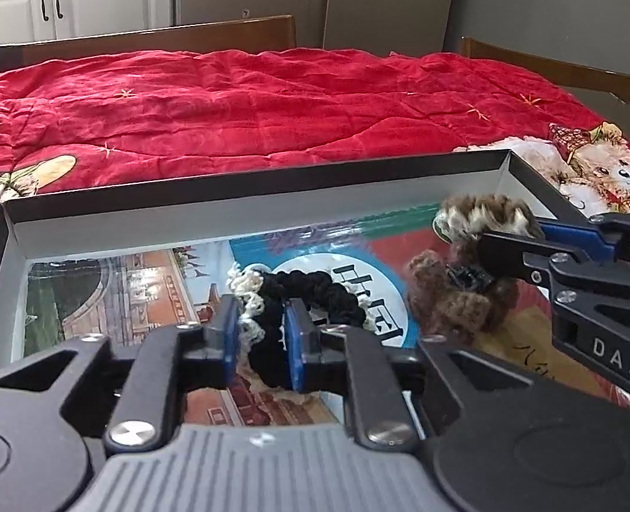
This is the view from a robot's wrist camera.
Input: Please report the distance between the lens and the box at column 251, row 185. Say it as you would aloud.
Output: Two hundred twenty-five millimetres
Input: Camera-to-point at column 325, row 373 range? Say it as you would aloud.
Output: Ninety-eight millimetres
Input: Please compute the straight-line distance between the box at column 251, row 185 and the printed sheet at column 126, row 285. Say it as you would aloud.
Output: Eighty-two millimetres
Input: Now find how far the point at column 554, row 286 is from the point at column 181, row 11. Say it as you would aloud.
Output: One thousand two hundred fifty-two millimetres
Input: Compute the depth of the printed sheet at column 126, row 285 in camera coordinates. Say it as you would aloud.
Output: One hundred ninety-three millimetres
